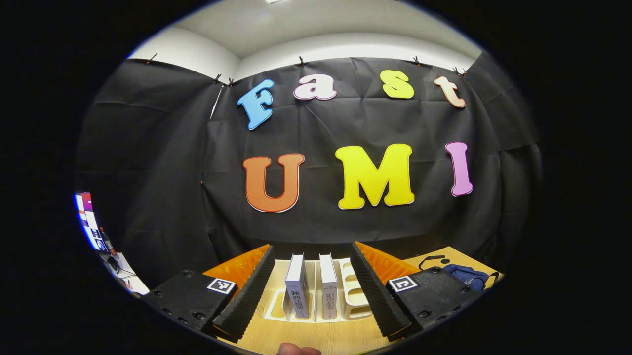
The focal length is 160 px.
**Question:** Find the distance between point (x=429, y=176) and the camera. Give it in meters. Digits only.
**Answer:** 0.566

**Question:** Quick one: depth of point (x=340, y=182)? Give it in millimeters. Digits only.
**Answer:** 645

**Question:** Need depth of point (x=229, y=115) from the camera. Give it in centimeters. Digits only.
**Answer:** 71.0

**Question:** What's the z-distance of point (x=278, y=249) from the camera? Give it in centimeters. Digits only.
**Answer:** 64.7

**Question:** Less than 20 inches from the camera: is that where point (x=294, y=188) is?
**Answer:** no

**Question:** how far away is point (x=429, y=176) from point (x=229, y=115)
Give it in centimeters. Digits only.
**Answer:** 107.3

